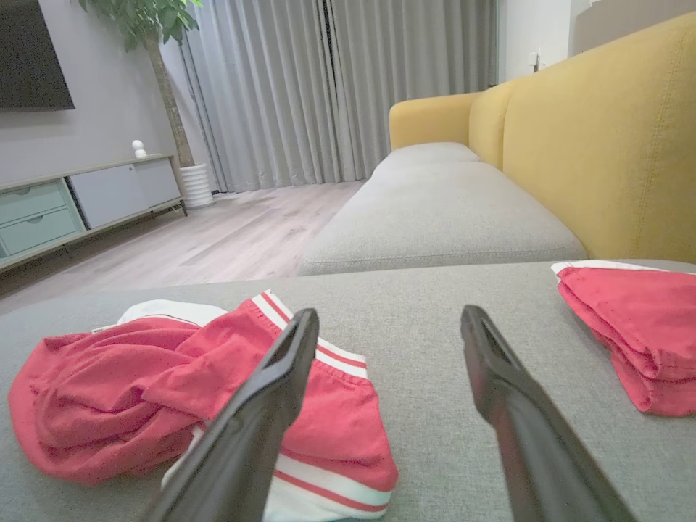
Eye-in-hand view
1. Between the spot at pixel [557, 24] and the spot at pixel [357, 30], what's closest to the camera?
The spot at pixel [557, 24]
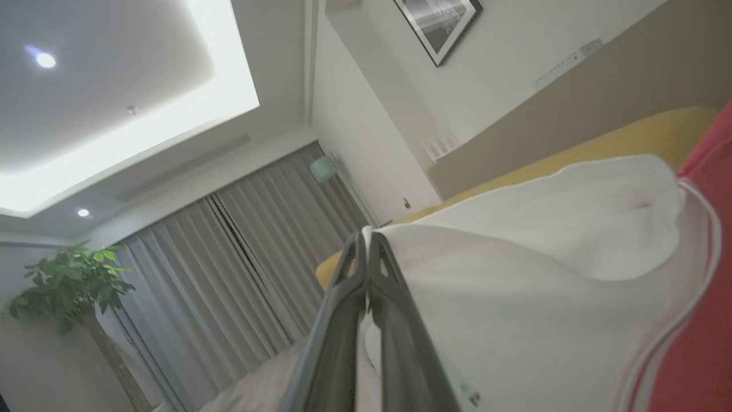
2. Between the spot at pixel [293, 318] and the spot at pixel [408, 64], what's closest to the camera?
The spot at pixel [408, 64]
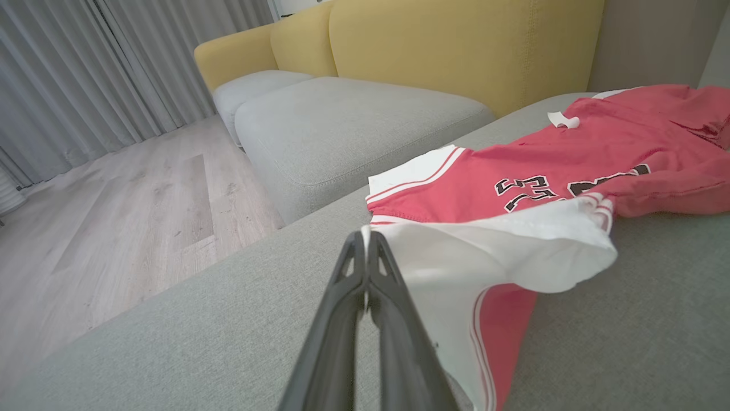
3. Between the spot at pixel [64, 54] and the spot at pixel [94, 339], what's closest to the camera?
The spot at pixel [94, 339]
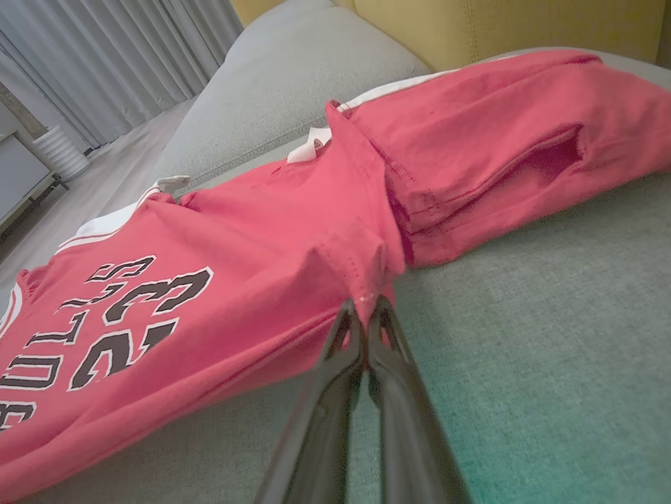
4. Between the spot at pixel [74, 152] and the spot at pixel [591, 187], what's closest to the camera?
The spot at pixel [591, 187]
